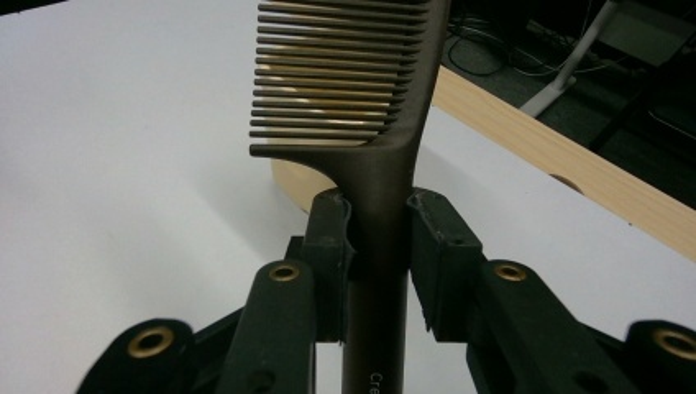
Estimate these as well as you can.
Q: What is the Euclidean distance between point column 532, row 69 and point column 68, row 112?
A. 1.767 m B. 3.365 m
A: A. 1.767 m
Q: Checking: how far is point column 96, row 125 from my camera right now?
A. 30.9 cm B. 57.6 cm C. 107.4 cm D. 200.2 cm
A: A. 30.9 cm
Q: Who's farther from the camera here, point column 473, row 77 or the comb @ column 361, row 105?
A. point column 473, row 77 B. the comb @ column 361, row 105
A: A. point column 473, row 77
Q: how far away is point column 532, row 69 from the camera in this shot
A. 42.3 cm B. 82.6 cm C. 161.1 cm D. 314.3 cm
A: C. 161.1 cm
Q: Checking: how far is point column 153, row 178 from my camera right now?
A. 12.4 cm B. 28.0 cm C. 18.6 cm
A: B. 28.0 cm
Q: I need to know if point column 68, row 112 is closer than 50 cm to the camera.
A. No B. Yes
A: B. Yes
